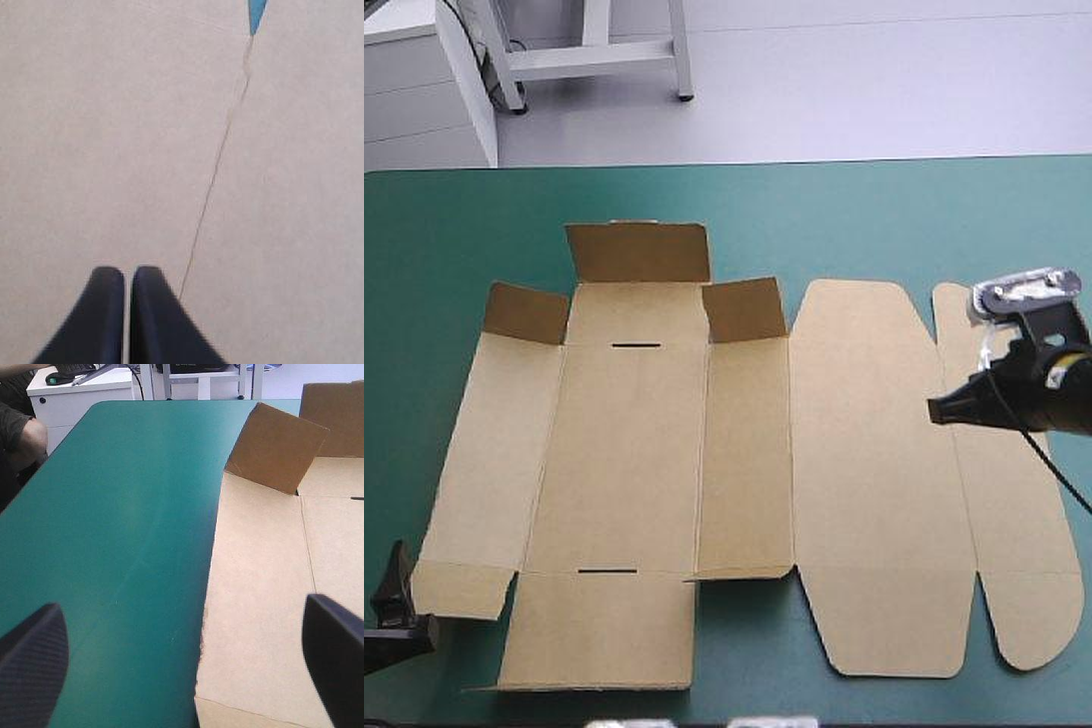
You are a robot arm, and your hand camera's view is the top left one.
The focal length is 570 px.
### What is the distance between the camera and the rounded end panel at pixel (343,137)?
[1] 40.3 inches
[2] 12.2 inches
[3] 22.2 inches
[4] 73.1 inches
[2] 12.2 inches

### Along the viewing direction, how far away is the surface at (179,108)?
[1] 12.1 inches
[2] 24.0 inches
[1] 12.1 inches

### how far away is the surface at (300,22) from the camera in this shot
[1] 7.4 inches
[2] 12.7 inches
[2] 12.7 inches

### How far away from the viewer does the surface at (334,238) sit?
[1] 11.8 inches
[2] 6.8 inches
[1] 11.8 inches

### What distance is the surface at (207,47) from the camera at?
[1] 12.4 inches
[2] 4.1 inches
[3] 2.3 inches
[4] 7.1 inches
[1] 12.4 inches

### What's nearer the camera in this picture, the surface at (155,339) or the surface at (235,53)?
[1] the surface at (155,339)
[2] the surface at (235,53)
[1] the surface at (155,339)

### How far from the camera would you say the surface at (222,286) is?
[1] 11.4 inches
[2] 5.9 inches
[3] 41.9 inches
[4] 21.9 inches
[1] 11.4 inches

